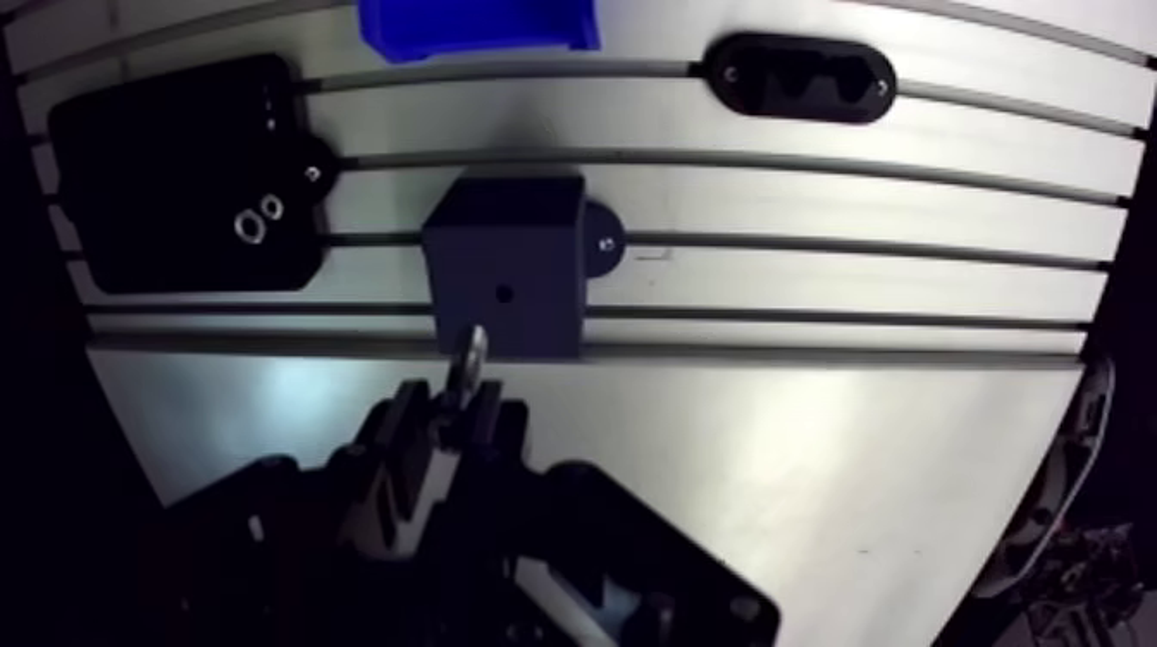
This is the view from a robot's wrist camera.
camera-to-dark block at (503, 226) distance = 30.7 cm.
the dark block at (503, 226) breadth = 7.6 cm.
